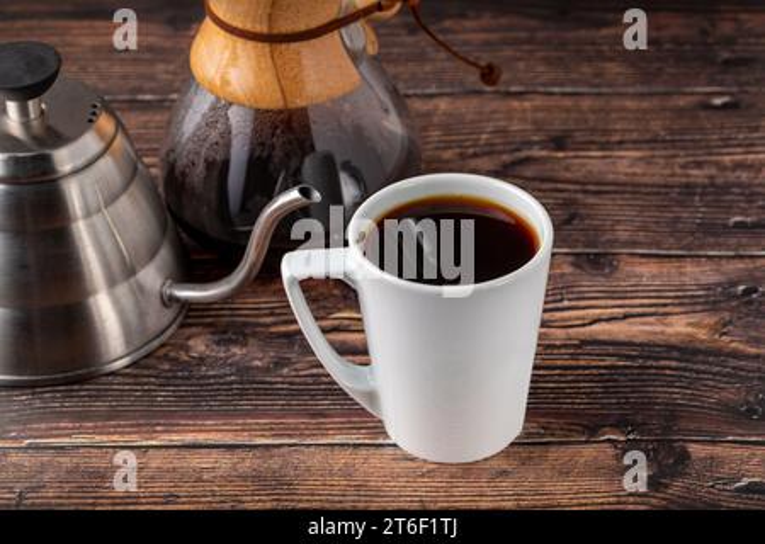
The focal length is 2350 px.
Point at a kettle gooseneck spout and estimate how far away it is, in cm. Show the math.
Position in the image: (250, 254)
Edges: (169, 305), (313, 189)
Size in the image = √((313 − 169)² + (305 − 189)²) = 185 px
Physical size ≈ 8.8 cm
Depth = focal length × physical size ÷ size in the image = 2350 × 8.8 ÷ 185 = 111.8 cm
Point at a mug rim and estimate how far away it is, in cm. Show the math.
Position in the image: (470, 179)
Edges: (349, 232), (553, 230)
Size in the image = √((553 − 349)² + (232 − 230)²) = 204 px
Physical size ≈ 8.9 cm
Depth = focal length × physical size ÷ size in the image = 2350 × 8.9 ÷ 204 = 102.5 cm
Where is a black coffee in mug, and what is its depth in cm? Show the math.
Position in the image: (451, 240)
Edges: (364, 242), (538, 240)
Size in the image = √((538 − 364)² + (242 − 240)²) = 174 px
Physical size ≈ 7.7 cm
Depth = focal length × physical size ÷ size in the image = 2350 × 7.7 ÷ 174 = 104.0 cm
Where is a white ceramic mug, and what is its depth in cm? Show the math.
Position in the image: (436, 330)
Edges: (391, 187), (476, 459)
Size in the image = √((476 − 391)² + (459 − 187)²) = 285 px
Physical size ≈ 12.5 cm
Depth = focal length × physical size ÷ size in the image = 2350 × 12.5 ÷ 285 = 103.1 cm
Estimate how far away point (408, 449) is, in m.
1.08
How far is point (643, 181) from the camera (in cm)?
124.0
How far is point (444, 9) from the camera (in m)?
1.39
